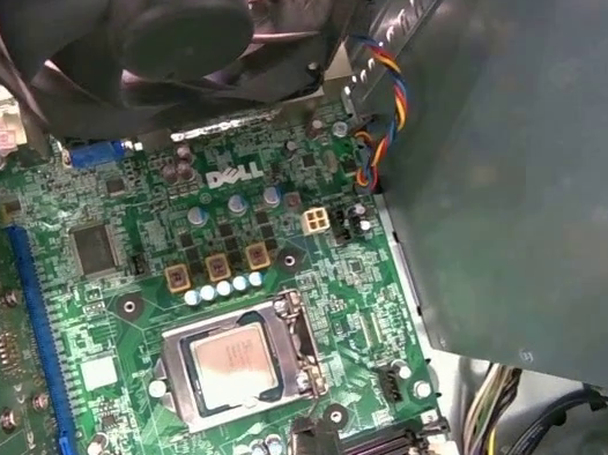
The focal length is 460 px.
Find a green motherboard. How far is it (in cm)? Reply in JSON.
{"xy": [184, 263], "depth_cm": 20.9}
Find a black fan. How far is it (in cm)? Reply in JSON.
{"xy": [119, 49], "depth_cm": 11.2}
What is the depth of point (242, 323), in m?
0.205
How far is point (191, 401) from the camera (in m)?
0.199
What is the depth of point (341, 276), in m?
0.219
